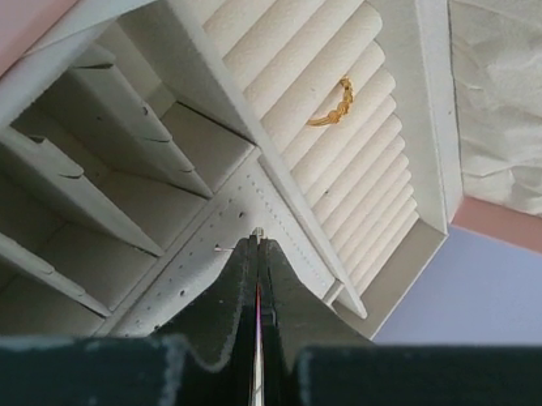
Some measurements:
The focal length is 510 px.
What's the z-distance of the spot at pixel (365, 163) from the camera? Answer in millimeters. 209
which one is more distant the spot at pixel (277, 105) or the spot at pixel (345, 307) spot at pixel (345, 307)
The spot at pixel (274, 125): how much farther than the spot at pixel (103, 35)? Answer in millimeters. 24
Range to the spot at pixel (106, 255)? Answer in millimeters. 137
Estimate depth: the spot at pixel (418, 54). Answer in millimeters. 171
